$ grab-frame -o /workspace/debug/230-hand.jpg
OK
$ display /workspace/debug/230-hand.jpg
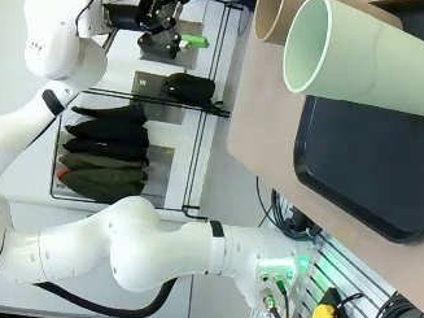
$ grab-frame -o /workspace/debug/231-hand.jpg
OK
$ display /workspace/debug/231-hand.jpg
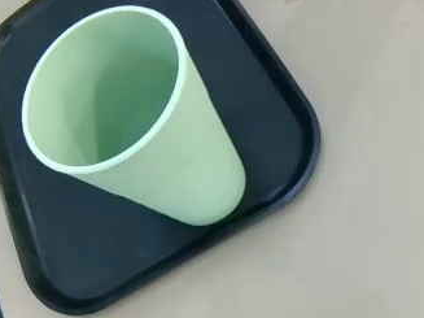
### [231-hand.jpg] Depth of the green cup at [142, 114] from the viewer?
0.30 metres

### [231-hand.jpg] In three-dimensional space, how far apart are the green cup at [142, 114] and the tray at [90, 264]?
0.14 metres

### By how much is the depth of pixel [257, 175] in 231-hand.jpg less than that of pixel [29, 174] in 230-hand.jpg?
3.97 metres

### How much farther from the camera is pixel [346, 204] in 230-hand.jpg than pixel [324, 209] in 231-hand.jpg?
0.24 metres

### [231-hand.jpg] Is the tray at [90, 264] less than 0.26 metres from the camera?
no

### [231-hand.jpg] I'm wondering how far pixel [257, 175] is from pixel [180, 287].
0.10 metres

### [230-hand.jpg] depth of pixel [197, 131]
4.36 metres

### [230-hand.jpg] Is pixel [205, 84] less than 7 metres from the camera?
yes

